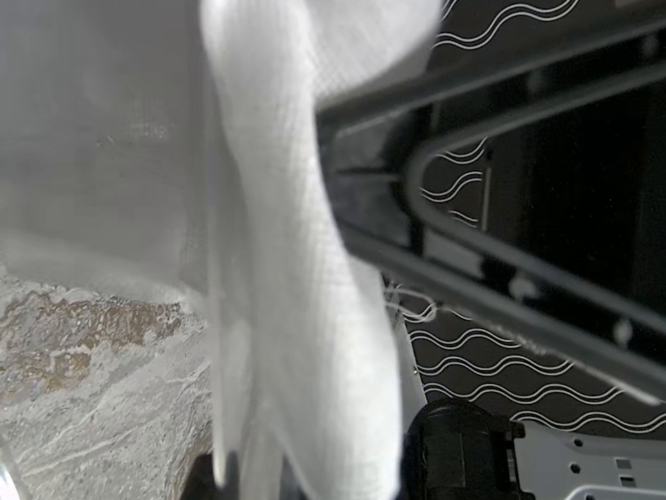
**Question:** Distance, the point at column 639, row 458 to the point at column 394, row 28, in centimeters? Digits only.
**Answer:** 38.4

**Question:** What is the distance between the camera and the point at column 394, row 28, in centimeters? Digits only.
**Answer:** 6.9

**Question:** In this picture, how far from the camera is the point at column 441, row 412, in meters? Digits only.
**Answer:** 0.430

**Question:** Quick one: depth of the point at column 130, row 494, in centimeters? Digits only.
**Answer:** 22.9

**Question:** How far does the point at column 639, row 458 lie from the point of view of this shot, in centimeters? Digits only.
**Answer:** 35.9

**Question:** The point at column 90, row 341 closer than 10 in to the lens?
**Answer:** Yes.

